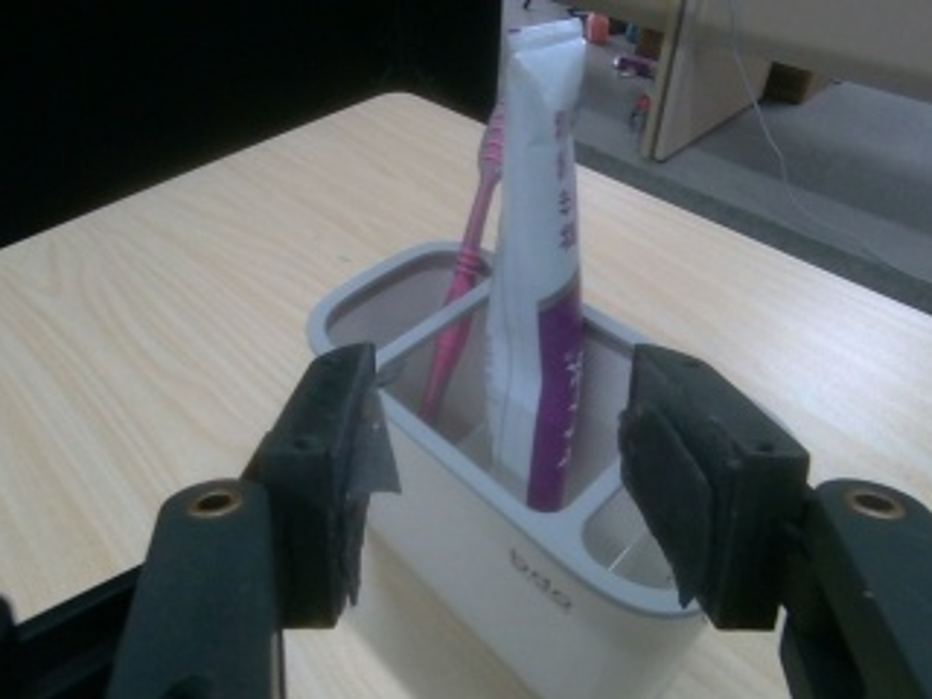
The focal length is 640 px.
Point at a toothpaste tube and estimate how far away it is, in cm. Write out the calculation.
Pixel: (534, 307)
Endpoints: (494, 265), (578, 266)
Size in pixels = √((578 − 494)² + (266 − 265)²) = 84 px
Real size ≈ 2.6 cm
Depth = focal length × real size ÷ size in pixels = 640 × 2.6 ÷ 84 = 19.8 cm
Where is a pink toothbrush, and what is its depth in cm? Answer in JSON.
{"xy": [452, 342], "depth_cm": 22.2}
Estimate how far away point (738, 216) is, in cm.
153.9
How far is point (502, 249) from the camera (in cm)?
19.0
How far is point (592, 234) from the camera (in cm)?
43.4
